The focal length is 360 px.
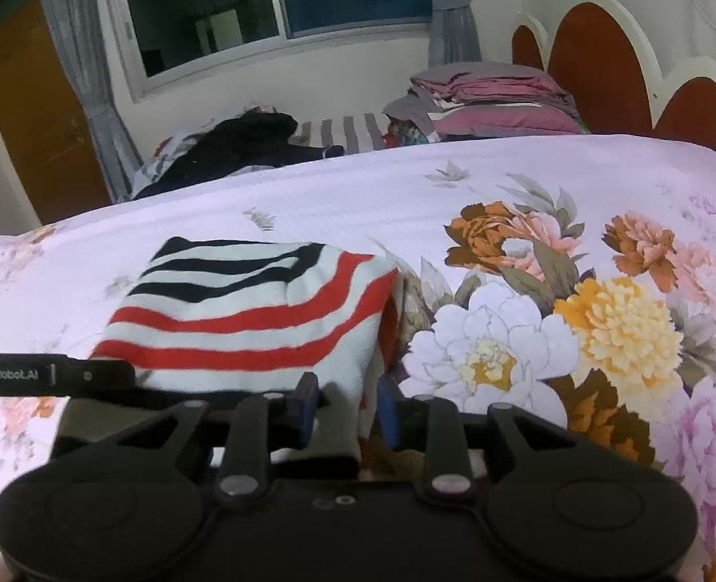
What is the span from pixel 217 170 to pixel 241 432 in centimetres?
112.9

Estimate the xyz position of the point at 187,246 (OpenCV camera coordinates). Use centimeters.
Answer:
(-16.1, -4.3, 31.4)

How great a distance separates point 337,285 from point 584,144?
0.449m

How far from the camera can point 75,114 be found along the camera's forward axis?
4.541ft

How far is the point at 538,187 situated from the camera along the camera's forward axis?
358mm

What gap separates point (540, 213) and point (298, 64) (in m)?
1.585

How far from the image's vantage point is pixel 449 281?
0.913ft

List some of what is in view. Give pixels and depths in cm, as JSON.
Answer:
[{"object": "bedspread", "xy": [452, 186], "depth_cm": 38.3}, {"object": "red headboard", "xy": [597, 65], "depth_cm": 80.8}]

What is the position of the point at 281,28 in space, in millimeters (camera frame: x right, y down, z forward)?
(-358, -1278, 1387)

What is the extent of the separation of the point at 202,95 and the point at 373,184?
1.597 metres

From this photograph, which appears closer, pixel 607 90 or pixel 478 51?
pixel 607 90

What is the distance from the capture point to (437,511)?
0.165 feet

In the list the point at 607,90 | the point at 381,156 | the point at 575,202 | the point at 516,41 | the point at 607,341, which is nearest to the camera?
the point at 607,341

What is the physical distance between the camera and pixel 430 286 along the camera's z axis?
277 millimetres

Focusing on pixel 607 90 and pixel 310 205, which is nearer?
pixel 310 205

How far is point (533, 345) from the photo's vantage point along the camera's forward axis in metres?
0.220

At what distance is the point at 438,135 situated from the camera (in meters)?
0.863

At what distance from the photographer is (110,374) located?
0.145m
